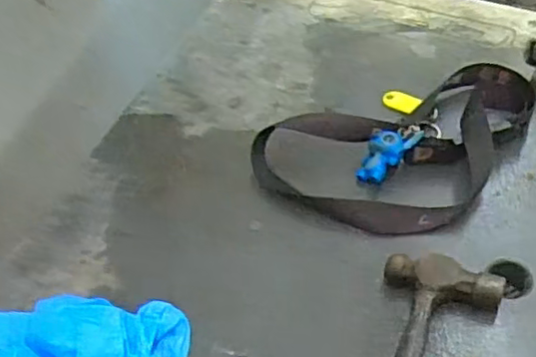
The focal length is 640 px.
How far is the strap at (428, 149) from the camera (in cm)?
55.7
